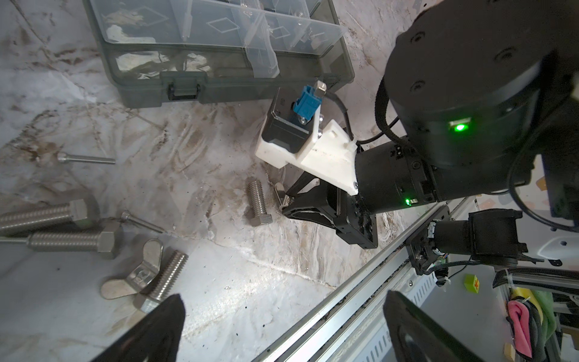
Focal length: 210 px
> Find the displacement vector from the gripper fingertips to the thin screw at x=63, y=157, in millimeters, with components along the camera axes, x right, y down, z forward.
[-177, -75, 68]
